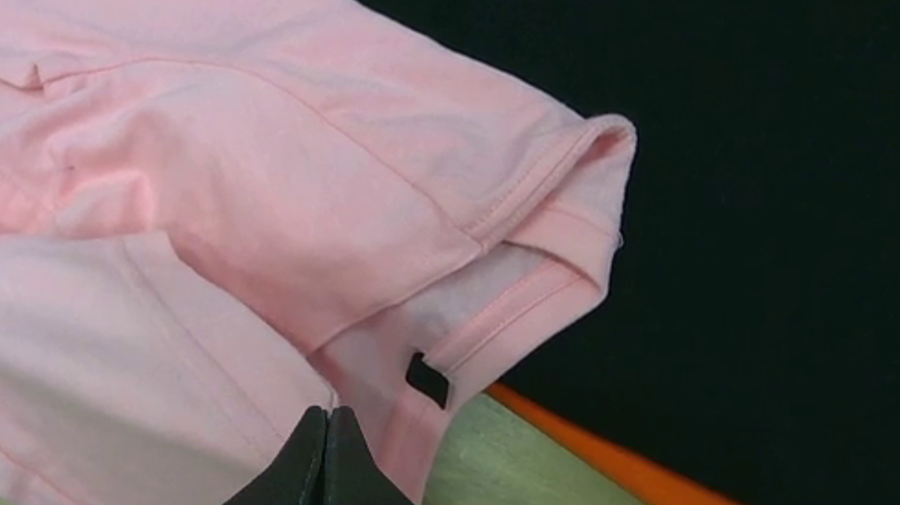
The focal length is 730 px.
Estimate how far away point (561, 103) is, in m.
0.258
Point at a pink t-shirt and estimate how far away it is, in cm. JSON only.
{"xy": [122, 197], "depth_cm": 30.6}
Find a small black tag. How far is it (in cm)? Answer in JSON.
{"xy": [423, 379], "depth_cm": 27.1}
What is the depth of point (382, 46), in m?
0.277
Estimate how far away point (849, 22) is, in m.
0.262
